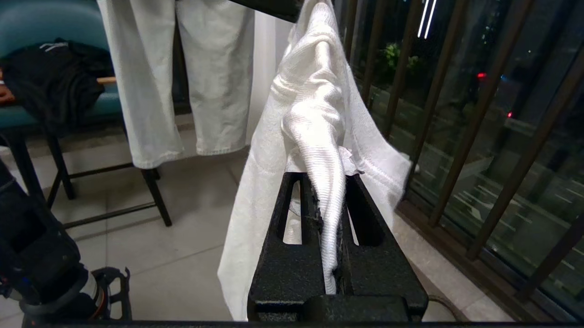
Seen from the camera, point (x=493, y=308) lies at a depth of 27.2 inches.
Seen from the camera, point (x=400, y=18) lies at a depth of 34.4 inches.
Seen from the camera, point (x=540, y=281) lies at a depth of 25.1 inches.
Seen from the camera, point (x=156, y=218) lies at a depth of 54.6 inches.
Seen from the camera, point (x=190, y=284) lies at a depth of 42.2 inches.
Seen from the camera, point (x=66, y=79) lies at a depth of 38.9 inches.
